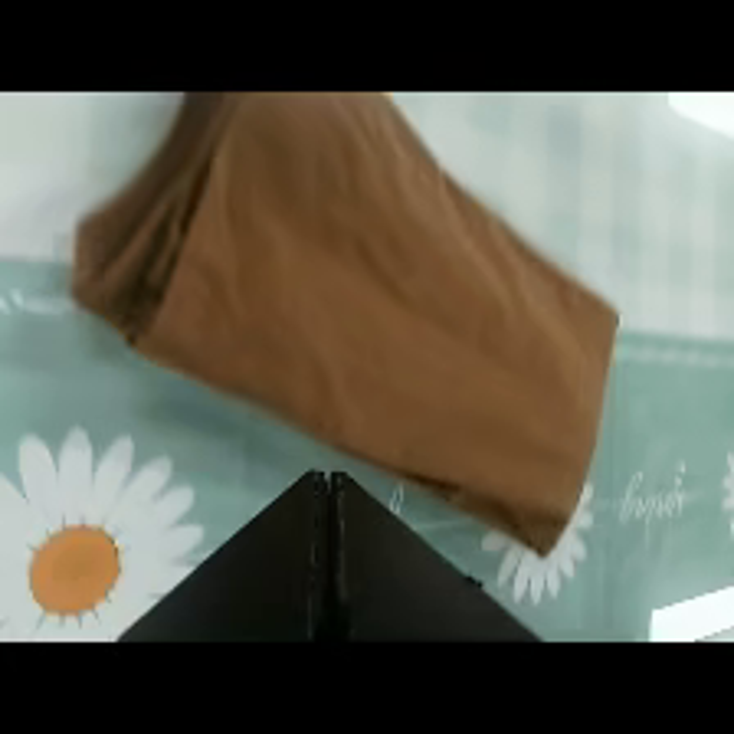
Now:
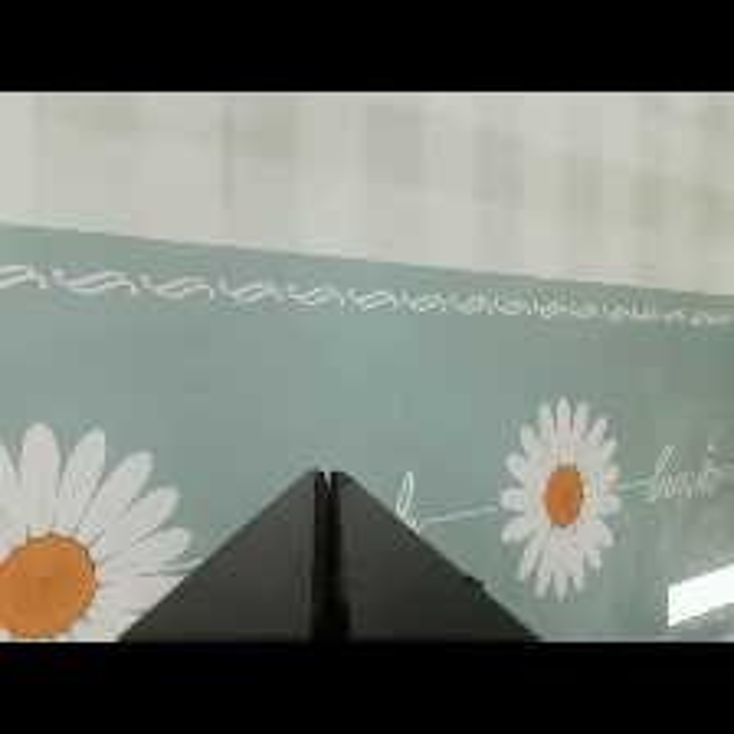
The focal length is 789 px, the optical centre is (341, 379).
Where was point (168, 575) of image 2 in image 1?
[181, 565]
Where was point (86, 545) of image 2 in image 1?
[112, 534]
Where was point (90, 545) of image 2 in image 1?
[115, 534]
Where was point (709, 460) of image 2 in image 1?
[678, 486]
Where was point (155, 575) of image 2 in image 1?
[169, 564]
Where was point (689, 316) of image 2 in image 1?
[662, 349]
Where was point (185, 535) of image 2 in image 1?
[197, 530]
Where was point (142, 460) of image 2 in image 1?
[163, 462]
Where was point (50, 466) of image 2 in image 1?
[84, 464]
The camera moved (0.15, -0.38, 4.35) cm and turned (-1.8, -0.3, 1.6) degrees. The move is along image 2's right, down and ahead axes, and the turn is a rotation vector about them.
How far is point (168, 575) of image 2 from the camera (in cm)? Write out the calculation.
Match in image 1: (181, 565)
Lens distortion: small
Without the rotation = (181, 565) rotated by (1.8, 0.3, -1.6) degrees = (191, 543)
Parallax in y = 543 − 575 = -32 px
Pixels from centre = 543 − 379 = 164 px
Depth = (focal length × move down − pixels from centre × move ahead) / parallax = (789 × (-0.38) − 164 × 4.35) / (-32) = (-299.82 − 713.4) / (-32) = -1013.22 / (-32) = 31.7 cm
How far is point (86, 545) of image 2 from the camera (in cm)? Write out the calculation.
Match in image 1: (112, 534)
Lens distortion: small
Without the rotation = (112, 534) rotated by (1.8, 0.3, -1.6) degrees = (122, 514)
Parallax in x = 122 − 86 = 36 px
Pixels from centre = 122 − 341 = -219 px
Depth = (focal length × move right − pixels from centre × move ahead) / parallax = (789 × 0.15 − (-219) × 4.35) / 36 = (118.35 − (-952.65)) / 36 = 1071 / 36 = 29.8 cm
